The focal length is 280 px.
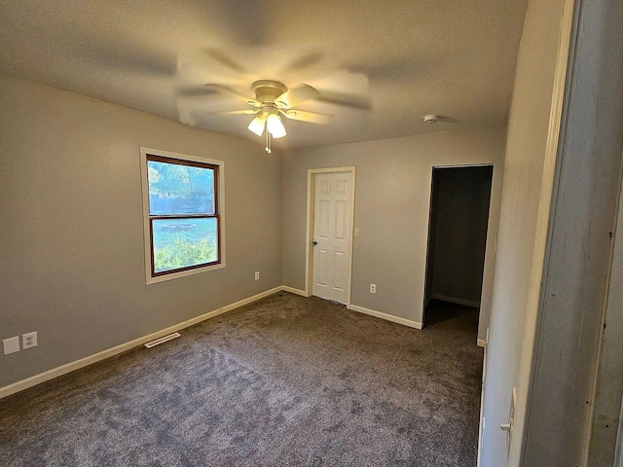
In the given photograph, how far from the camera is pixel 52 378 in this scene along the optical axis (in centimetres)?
237

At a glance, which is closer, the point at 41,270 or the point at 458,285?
the point at 41,270

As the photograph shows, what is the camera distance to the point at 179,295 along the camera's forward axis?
10.8 feet

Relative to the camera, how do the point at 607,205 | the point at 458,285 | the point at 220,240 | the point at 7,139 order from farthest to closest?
the point at 458,285 → the point at 220,240 → the point at 7,139 → the point at 607,205

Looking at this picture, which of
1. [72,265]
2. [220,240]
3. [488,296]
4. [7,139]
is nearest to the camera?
[7,139]

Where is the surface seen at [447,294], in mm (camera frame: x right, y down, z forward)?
(2216, 993, 4629)

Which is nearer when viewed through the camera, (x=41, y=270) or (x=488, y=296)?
(x=41, y=270)

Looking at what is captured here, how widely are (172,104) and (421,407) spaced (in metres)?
3.26

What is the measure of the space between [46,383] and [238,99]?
282cm

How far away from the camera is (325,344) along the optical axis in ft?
10.0

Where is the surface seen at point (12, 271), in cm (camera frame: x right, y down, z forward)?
(-226, 29, 214)

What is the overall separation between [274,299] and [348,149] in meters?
2.48

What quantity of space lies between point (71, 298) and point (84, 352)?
0.53m

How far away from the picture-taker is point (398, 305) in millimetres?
3666

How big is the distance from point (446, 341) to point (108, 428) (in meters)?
3.13

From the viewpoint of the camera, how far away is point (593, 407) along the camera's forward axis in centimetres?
33

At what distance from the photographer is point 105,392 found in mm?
2227

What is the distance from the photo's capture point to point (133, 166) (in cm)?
279

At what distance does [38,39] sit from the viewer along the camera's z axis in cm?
158

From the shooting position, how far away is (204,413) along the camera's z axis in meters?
2.06

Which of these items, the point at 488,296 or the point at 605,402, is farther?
the point at 488,296

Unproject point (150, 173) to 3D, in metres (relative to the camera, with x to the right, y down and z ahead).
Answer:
(-1.68, -0.63, 2.96)

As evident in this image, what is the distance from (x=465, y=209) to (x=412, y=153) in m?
1.62
